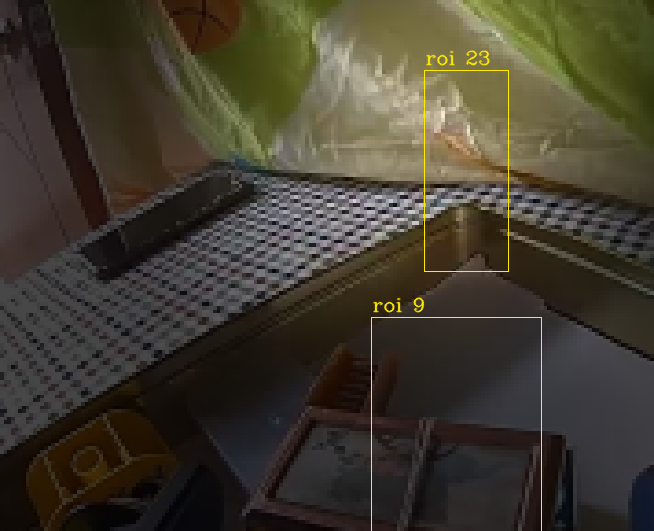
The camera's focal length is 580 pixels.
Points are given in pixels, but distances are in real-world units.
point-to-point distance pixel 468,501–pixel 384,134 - 35.0 cm
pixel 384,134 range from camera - 43.4 cm
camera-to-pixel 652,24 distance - 25.7 cm
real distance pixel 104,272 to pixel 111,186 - 25.8 cm
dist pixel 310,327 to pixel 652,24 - 24.0 cm
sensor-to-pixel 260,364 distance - 25.2 cm
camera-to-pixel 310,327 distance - 27.1 cm
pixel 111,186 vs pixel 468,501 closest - pixel 468,501
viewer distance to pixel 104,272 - 43.8 cm
